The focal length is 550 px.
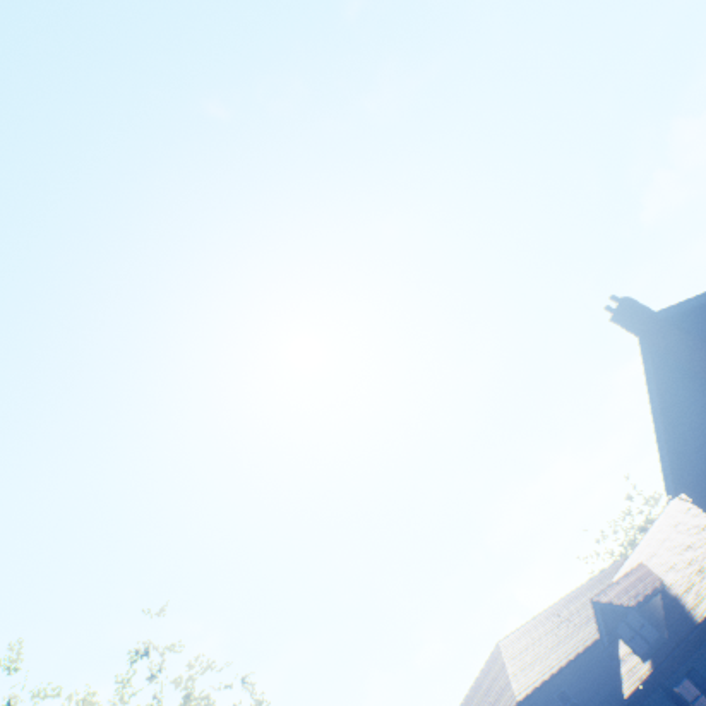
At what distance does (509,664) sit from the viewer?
3409 centimetres

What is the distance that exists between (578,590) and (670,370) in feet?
98.3

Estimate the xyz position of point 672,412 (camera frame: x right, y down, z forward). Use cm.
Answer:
(1219, 231, 1998)

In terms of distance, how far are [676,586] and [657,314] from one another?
1231 cm

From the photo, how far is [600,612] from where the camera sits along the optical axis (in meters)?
23.8

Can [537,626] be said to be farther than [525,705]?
Yes

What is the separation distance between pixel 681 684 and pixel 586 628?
14.8m

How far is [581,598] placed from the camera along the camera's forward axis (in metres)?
40.4

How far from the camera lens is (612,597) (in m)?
23.5

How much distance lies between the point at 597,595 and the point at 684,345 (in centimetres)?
1276

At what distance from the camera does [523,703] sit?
29.7 metres

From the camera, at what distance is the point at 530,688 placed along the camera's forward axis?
3037 centimetres

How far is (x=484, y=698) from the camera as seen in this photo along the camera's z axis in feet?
120

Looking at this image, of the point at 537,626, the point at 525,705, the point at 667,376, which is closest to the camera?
the point at 667,376

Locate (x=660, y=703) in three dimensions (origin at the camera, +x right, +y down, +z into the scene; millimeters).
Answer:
(13491, 15343, 22196)

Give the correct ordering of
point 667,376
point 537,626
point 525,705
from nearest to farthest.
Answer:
point 667,376 < point 525,705 < point 537,626

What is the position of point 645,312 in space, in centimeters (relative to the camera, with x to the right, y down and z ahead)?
(1085, -140, 1974)

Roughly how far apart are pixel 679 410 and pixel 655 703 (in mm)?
13554

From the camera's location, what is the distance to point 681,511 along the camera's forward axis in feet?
79.5

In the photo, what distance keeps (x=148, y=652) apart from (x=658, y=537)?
86.0ft

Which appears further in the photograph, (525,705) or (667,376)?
(525,705)

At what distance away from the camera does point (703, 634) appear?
17.0 meters
